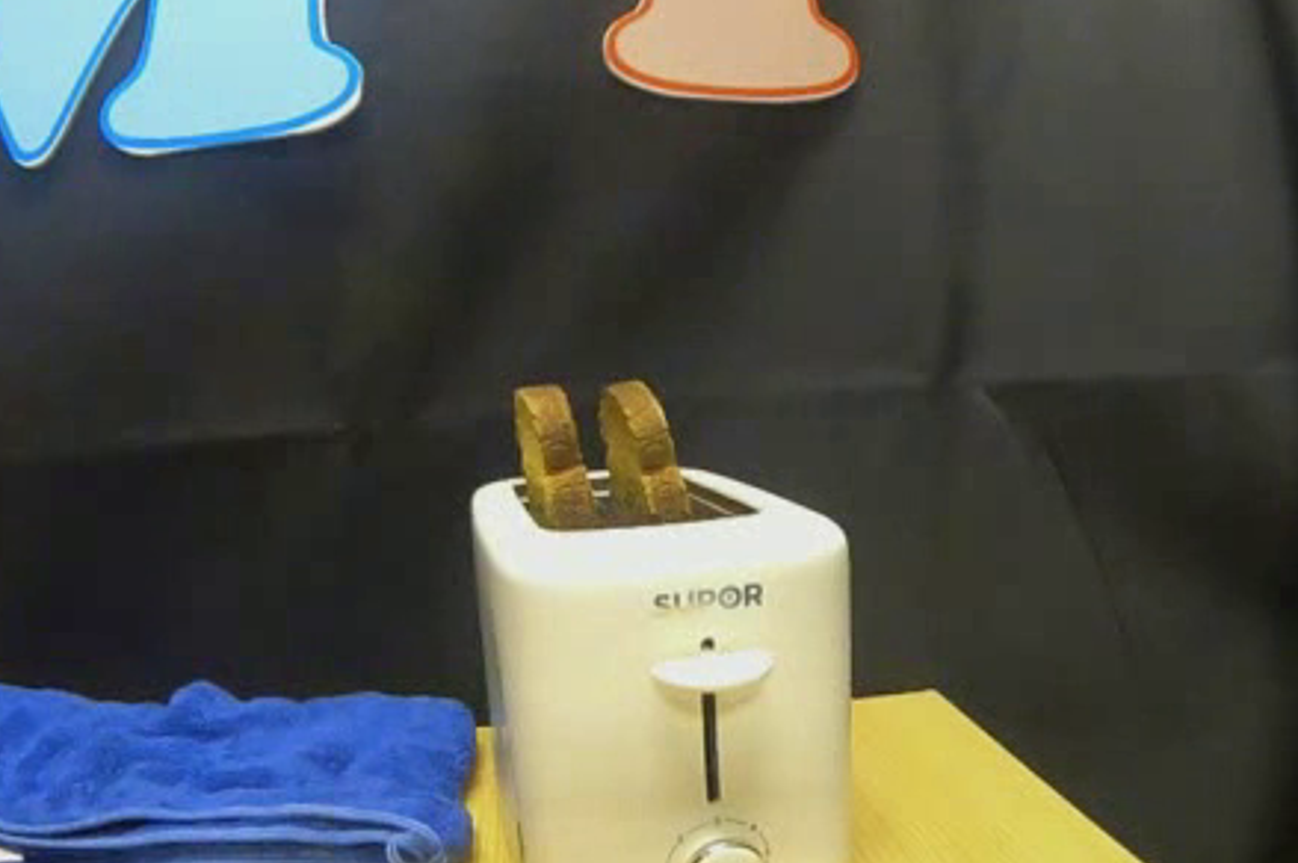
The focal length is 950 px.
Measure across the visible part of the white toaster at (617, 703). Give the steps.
Real span ≈ 12.3 cm
Edges: (492, 713), (849, 685)
Apparent span = √((849 − 492)² + (713 − 685)²) = 358 px
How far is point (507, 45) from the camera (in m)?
0.475
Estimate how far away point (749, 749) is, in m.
0.311
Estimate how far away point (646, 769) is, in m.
0.305
